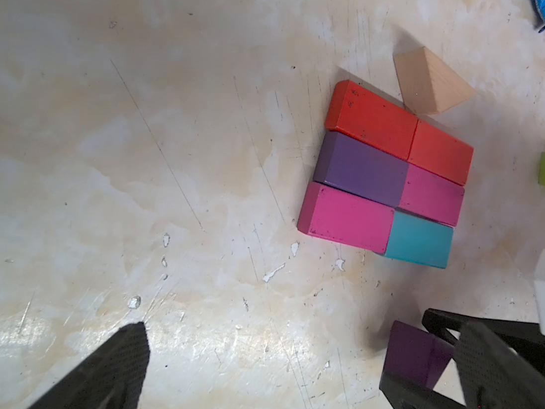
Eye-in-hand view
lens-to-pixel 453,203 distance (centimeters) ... 23.7
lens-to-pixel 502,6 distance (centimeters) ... 24.9
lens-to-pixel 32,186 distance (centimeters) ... 15.4
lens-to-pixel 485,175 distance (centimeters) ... 26.8
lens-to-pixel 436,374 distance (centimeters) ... 21.9
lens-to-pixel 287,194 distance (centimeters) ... 20.0
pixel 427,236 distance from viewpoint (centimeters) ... 23.1
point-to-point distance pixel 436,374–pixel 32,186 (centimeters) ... 24.3
